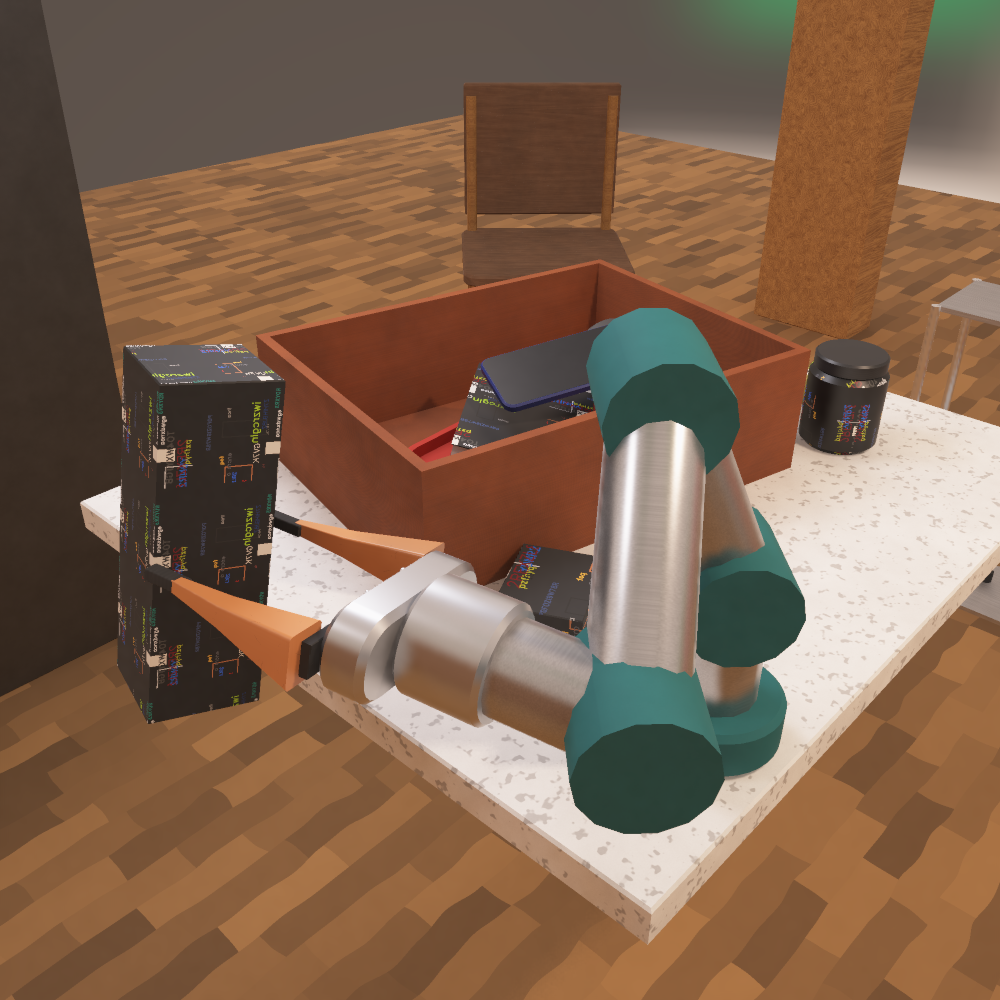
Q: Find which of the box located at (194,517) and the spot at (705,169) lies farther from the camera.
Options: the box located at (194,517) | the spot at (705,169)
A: the spot at (705,169)
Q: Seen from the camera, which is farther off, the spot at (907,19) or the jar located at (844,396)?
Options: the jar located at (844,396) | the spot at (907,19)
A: the spot at (907,19)
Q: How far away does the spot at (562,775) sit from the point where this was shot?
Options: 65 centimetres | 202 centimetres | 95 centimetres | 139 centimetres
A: 65 centimetres
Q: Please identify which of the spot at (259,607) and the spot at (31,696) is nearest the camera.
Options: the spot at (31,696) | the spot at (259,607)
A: the spot at (259,607)
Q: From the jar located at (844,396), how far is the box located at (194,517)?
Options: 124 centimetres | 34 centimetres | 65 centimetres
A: 65 centimetres
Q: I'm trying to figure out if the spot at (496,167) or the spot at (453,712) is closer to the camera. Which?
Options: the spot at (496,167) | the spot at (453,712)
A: the spot at (453,712)
